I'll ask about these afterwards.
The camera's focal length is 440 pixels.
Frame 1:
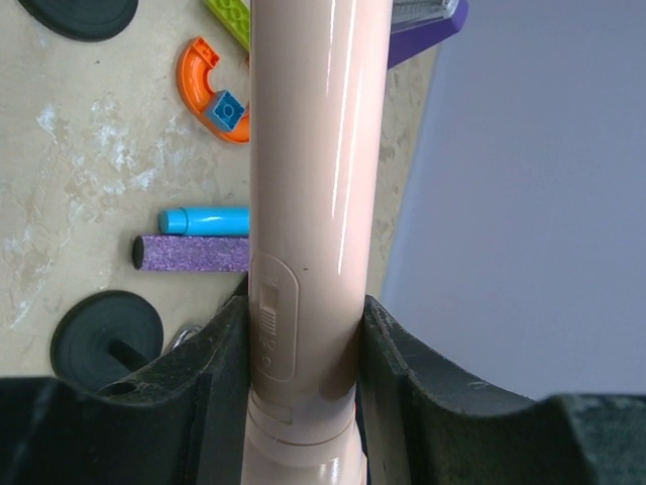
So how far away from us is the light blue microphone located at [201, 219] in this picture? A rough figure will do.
47 centimetres
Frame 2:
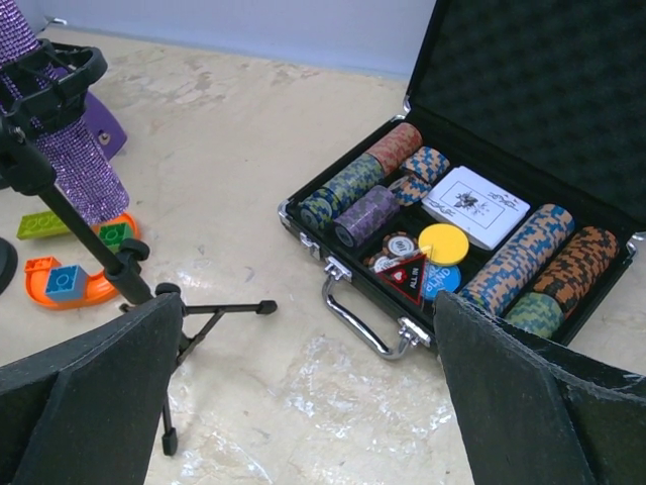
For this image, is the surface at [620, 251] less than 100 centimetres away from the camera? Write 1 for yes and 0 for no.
1
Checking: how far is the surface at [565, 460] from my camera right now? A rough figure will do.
7 centimetres
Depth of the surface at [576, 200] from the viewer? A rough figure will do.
45 centimetres
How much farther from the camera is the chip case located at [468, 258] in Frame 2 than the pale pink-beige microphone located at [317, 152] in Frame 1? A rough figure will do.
36 centimetres
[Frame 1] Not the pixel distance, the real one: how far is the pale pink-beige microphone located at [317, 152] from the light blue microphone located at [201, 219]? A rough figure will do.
40 centimetres
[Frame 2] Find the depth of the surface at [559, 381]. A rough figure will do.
7 centimetres
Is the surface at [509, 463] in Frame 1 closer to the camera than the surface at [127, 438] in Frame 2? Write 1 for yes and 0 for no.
1
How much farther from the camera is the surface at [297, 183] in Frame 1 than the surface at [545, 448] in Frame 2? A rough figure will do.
3 centimetres
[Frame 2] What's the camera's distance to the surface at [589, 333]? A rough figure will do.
42 centimetres
